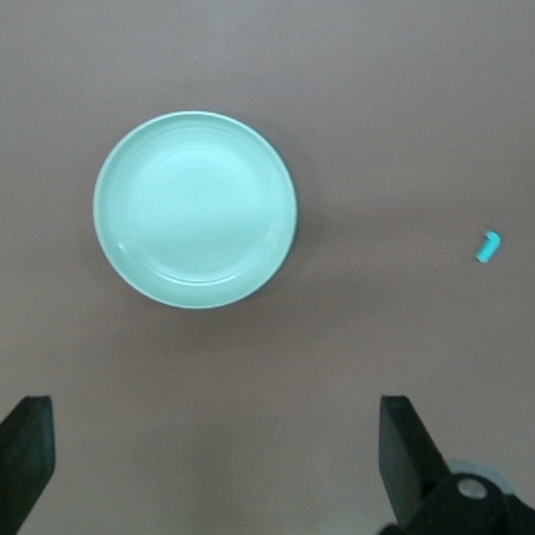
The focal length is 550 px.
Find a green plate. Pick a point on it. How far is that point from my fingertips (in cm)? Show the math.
Where the fingertips would meet: at (217, 407), depth ~ 16.4 cm
Green plate: at (196, 196), depth ~ 56.0 cm
Ahead = object depth - fingertip depth = 56.0 - 16.4 = 39.6 cm
Right of the fingertips ~ -4.7 cm
Down from the fingertips ~ -6.5 cm
Straight-line distance = sqrt(ahead**2 + right**2 + down**2) = sqrt(39.6**2 + (-4.7)**2 + (-6.5)**2) = 40.4 cm
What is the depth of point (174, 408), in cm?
60.3
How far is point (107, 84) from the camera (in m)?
0.55
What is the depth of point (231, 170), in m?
0.56
